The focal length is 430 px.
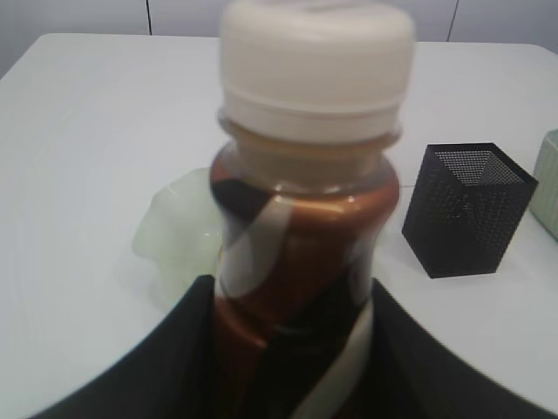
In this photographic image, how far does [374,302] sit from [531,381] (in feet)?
1.023

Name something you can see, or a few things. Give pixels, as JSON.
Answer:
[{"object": "coffee", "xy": [301, 253]}]

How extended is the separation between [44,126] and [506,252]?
0.622m

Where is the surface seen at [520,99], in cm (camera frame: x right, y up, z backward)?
(44.7, 17.8, -80.6)

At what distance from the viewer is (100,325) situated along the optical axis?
35.3 centimetres

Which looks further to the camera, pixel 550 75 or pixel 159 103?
pixel 550 75

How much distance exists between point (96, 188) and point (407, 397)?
1.634 ft

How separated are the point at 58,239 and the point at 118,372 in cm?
40.9

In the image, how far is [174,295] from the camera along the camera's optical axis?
328 millimetres

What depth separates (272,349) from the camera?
0.268ft

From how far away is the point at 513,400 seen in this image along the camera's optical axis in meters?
0.065

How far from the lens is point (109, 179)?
52.4cm

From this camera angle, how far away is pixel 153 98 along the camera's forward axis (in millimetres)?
719

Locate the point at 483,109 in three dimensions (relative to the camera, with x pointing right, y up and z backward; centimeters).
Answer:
(35.7, 14.9, -75.7)

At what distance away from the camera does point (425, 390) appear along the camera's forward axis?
6.8 centimetres

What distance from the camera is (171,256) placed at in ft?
1.231

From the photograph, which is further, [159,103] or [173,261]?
[159,103]

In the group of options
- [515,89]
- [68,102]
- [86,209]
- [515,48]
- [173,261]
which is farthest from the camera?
[515,48]
